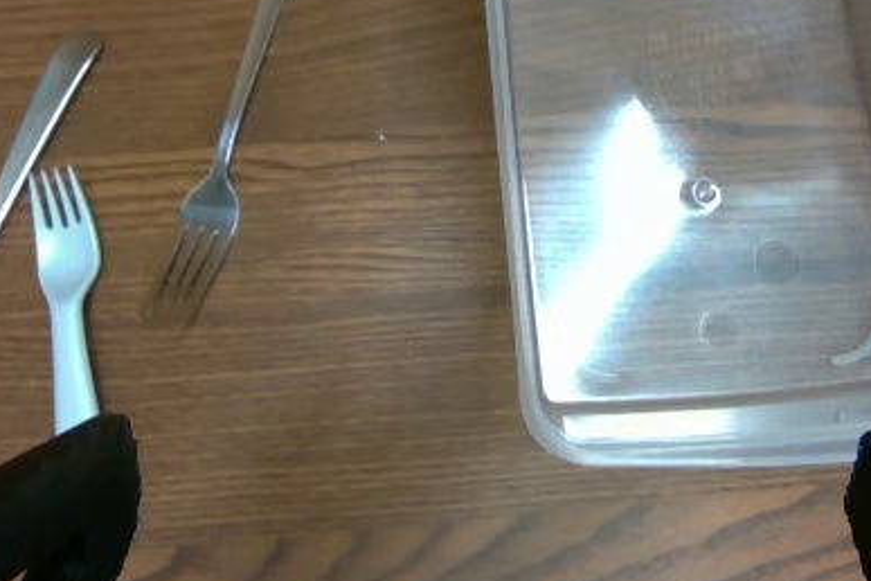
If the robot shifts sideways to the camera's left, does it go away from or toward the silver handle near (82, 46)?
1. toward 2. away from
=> 1. toward
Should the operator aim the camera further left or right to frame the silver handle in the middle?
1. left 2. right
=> 1. left
